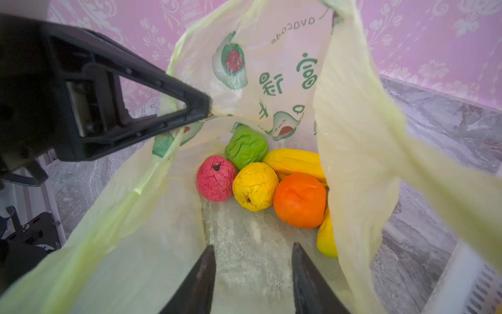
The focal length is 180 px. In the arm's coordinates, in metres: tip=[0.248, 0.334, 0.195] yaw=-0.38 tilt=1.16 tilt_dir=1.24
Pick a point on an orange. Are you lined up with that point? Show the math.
Orange: pixel (300, 199)
Spot straight below the gripper: (266, 286)
Offset right in the picture ≈ 0.052 m
Offset up in the picture ≈ 0.080 m
Picture right, in the arm's axes = (cos(yaw), sin(yaw)) = (cos(-0.38), sin(-0.38)) = (0.929, -0.371)
Picture up, in the arm's axes = (-sin(yaw), cos(yaw)) = (0.371, 0.929)
Move = offset right × picture right + offset up × picture up = 0.052 × (0.929, -0.371) + 0.080 × (0.371, 0.929) = (0.078, 0.055) m
Target = tip + move = (0.248, 0.334) + (0.078, 0.055) = (0.326, 0.389) m
Distance to move = √(0.078² + 0.055²) = 0.095 m
Lined up (within 0.02 m)? 0.095 ≥ 0.02, so no
